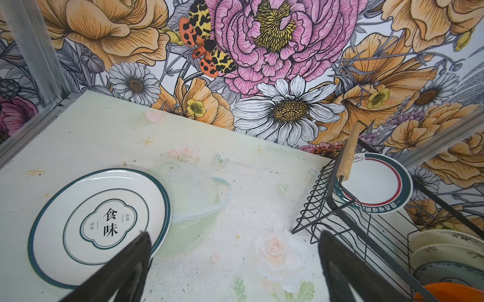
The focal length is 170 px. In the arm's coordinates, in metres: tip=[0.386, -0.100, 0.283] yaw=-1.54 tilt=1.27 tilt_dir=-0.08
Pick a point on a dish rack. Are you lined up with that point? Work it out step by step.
Dish rack: at (372, 246)
Where the gripper would land if lowered vertically: (178, 299)
Offset right in the picture ≈ 0.289 m
Offset up in the picture ≈ 0.058 m
Picture right, in the arm's axes = (cos(yaw), sin(yaw)) = (cos(-1.54), sin(-1.54)) = (0.031, -1.000)
Picture up, in the arm's axes = (-sin(yaw), cos(yaw)) = (1.000, 0.031)
Move = offset right * picture right + offset up * picture up = 0.289 * (0.031, -1.000) + 0.058 * (1.000, 0.031) = (0.067, -0.287) m
New position = tip + move = (0.386, -0.100) + (0.067, -0.287) = (0.453, -0.387) m
Length of the move = sqrt(0.067^2 + (-0.287)^2) = 0.295 m
Lined up (within 0.02 m)? 0.295 >= 0.02, so no
